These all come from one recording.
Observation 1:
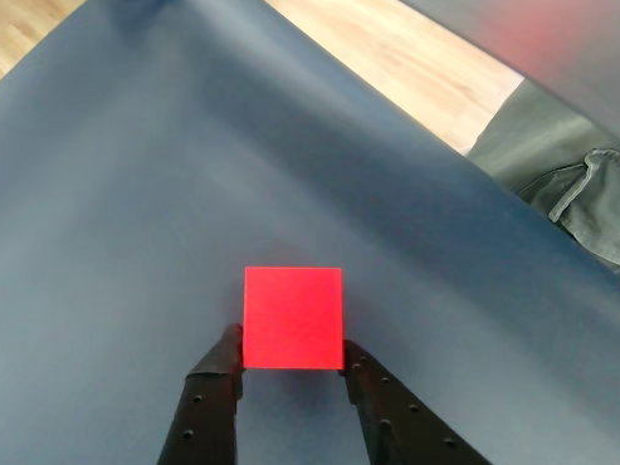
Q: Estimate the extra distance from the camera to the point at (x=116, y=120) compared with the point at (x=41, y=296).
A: 0.025 m
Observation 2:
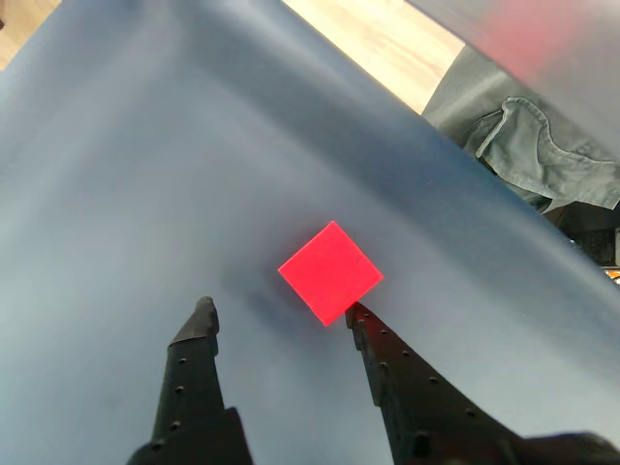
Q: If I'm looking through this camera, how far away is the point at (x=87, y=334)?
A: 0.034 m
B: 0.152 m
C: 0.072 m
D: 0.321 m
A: B
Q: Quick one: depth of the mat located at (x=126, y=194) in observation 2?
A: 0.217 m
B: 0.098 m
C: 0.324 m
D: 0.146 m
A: D
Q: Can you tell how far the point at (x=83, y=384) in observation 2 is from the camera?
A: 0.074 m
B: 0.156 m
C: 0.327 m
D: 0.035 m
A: B
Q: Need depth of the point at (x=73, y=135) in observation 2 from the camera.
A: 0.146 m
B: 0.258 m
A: A
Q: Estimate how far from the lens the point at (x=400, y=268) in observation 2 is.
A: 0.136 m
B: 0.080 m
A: A
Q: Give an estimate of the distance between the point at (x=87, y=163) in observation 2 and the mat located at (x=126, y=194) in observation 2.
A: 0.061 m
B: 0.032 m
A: B
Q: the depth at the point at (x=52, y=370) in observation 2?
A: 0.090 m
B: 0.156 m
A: B
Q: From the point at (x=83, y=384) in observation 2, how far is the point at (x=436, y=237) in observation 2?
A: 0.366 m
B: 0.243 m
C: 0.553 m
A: B
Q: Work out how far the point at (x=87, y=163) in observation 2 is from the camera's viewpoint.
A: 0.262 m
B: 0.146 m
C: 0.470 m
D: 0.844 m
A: B
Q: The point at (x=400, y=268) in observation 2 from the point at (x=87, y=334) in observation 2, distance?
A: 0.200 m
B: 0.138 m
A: A
